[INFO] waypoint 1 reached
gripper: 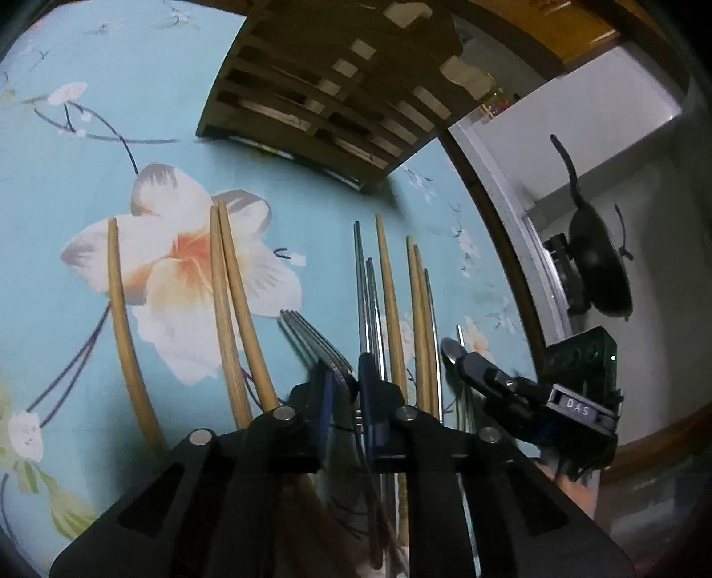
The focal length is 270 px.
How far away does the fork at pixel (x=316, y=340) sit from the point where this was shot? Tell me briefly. It's about 0.13 m away.
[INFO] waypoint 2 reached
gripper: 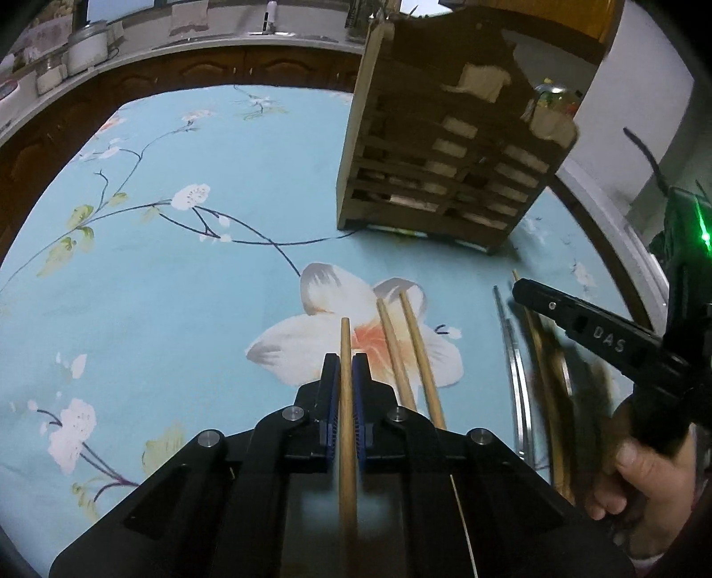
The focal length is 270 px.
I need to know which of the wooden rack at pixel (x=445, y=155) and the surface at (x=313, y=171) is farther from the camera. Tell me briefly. The surface at (x=313, y=171) is farther.
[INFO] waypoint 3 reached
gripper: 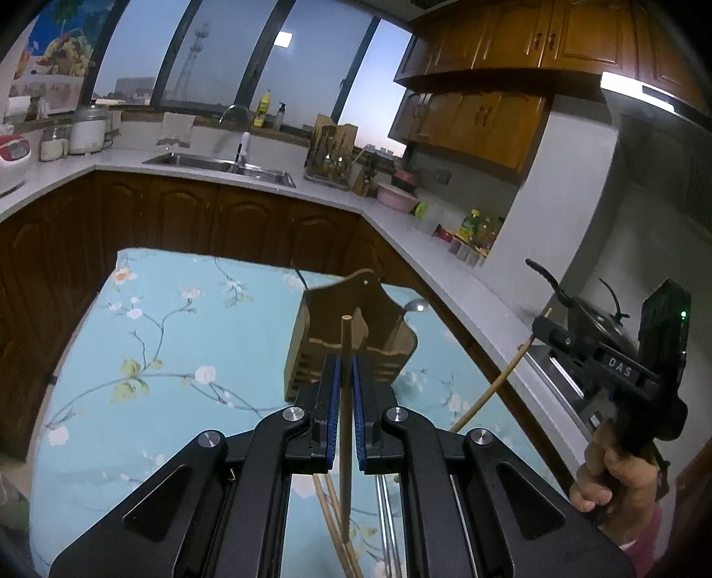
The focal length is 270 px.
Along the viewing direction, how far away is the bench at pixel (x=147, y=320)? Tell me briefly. 0.36 m from the camera.
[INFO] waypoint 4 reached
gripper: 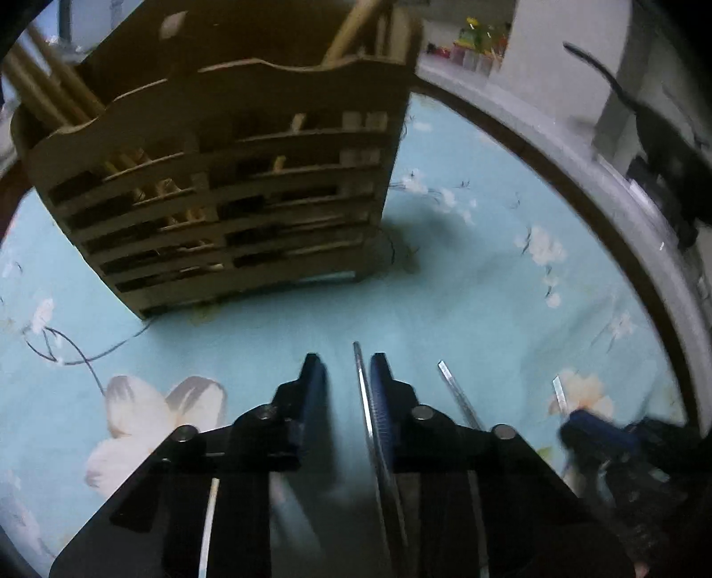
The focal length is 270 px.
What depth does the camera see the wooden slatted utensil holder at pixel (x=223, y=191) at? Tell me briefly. Roughly 0.08 m.
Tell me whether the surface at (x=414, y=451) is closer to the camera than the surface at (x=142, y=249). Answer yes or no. yes
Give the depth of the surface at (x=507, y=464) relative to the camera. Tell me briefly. It's 0.06 m away.
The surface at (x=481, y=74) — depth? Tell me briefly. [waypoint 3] Depth: 0.84 m.
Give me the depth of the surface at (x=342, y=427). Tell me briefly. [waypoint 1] Looks like 0.12 m.
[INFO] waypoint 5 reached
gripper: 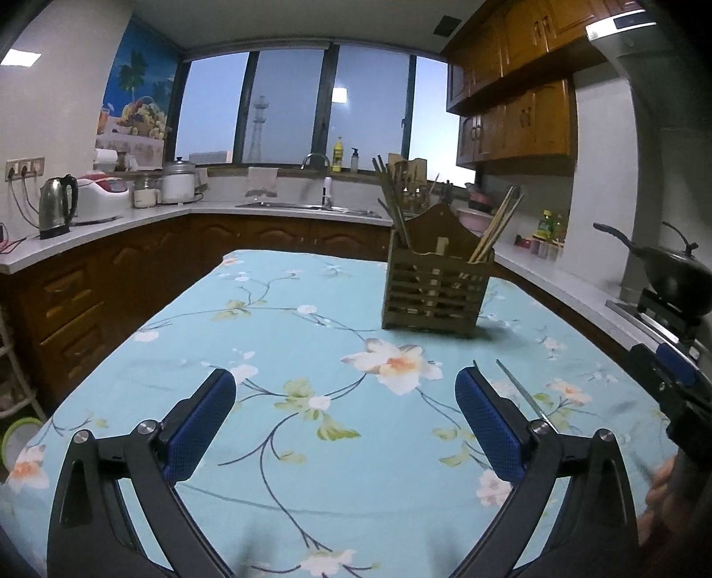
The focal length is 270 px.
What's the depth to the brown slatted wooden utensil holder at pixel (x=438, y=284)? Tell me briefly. 0.36 m from the camera.
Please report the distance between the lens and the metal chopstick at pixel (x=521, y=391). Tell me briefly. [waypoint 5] Approximately 0.26 m.
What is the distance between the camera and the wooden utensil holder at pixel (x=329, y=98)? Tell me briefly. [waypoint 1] Around 0.13 m.
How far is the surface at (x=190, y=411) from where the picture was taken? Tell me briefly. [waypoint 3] Roughly 0.28 m.
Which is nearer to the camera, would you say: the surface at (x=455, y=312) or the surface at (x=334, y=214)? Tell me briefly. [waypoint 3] It looks like the surface at (x=455, y=312) is nearer.
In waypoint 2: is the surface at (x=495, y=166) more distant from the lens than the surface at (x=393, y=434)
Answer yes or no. yes
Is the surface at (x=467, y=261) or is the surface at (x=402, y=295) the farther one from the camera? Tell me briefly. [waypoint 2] The surface at (x=467, y=261) is deeper.
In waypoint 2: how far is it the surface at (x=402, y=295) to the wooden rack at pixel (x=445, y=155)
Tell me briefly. 0.09 m or so.
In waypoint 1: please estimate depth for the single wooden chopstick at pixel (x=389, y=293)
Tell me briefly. 0.18 m or so.
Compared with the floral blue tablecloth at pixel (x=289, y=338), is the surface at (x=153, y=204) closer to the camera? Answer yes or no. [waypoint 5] no
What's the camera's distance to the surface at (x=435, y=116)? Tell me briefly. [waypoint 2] It's about 0.12 m away.
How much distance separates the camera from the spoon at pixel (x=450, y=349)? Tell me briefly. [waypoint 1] Approximately 0.20 m.
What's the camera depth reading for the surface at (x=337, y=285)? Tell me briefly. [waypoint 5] That's 0.52 m.
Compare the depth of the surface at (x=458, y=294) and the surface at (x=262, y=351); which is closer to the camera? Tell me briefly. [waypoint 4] Should be the surface at (x=262, y=351).
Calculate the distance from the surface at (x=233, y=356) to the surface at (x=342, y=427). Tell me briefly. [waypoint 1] Approximately 0.06 m.
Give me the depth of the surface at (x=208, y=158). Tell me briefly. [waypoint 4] About 0.07 m.
